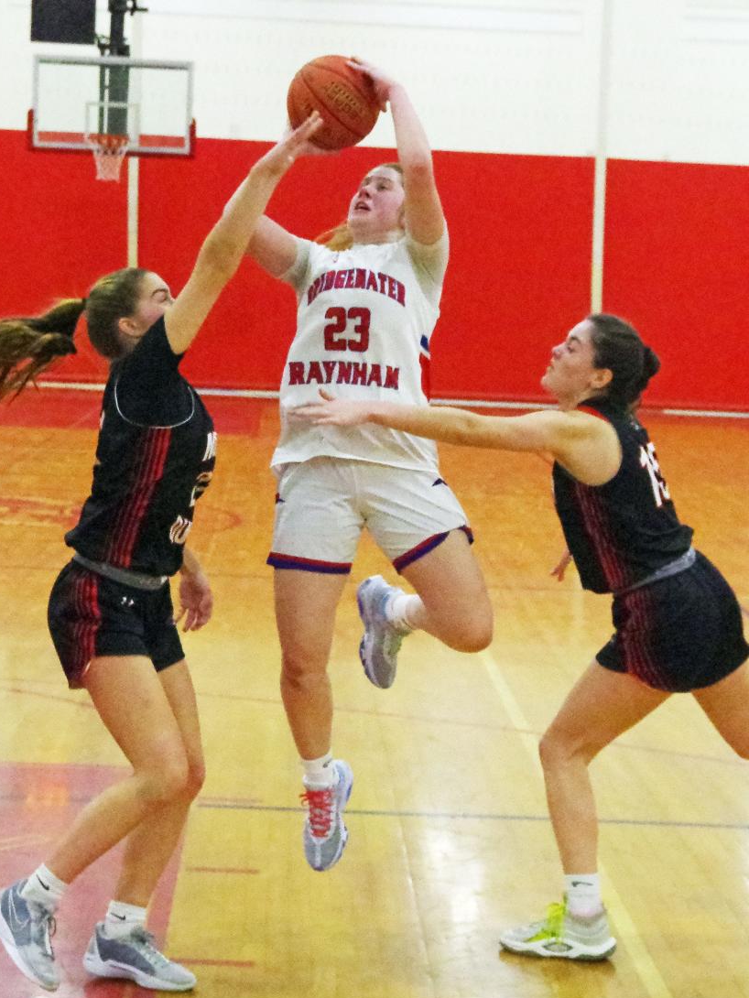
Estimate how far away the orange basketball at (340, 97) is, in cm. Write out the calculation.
Endpoints: (286, 105), (383, 106)
Actual size: about 29.0 cm
Size in pixels = sqrt((383 - 286)^2 + (106 - 105)^2) = 97 px
Focal length: about 1440 px
Distance from the camera = focal length * actual size / size in pixels = 1440 * 29.0 / 97 = 430.5 cm
